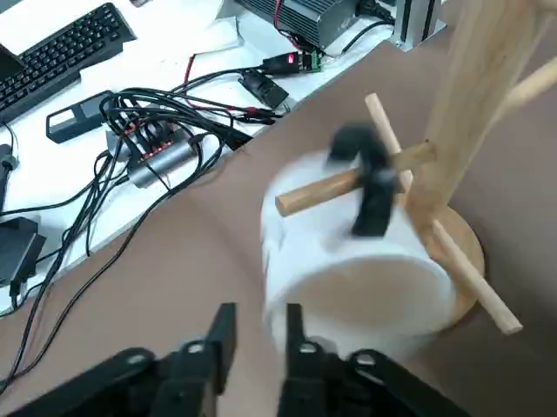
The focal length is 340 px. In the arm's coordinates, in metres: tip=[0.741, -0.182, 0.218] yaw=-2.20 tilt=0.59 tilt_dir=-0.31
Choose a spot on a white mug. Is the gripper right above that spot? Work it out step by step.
White mug: pixel (370, 293)
Where the gripper would land: (273, 327)
Offset right in the image ~ 0.051 m
Offset up in the image ~ 0.020 m
Image right, in the arm's axes = (cos(yaw), sin(yaw)) = (cos(-2.20), sin(-2.20)) = (-0.589, -0.808)
Image up, in the arm's axes = (-sin(yaw), cos(yaw)) = (0.808, -0.589)
Move = offset right * image right + offset up * image up = 0.051 * (-0.589, -0.808) + 0.020 * (0.808, -0.589) = (-0.014, -0.053) m
Goal = tip + move = (0.741, -0.182) + (-0.014, -0.053) = (0.727, -0.235) m
Distance to move = sqrt((-0.014)**2 + (-0.053)**2) = 0.055 m
Lined up (within 0.02 m)? 0.055 >= 0.02, so no
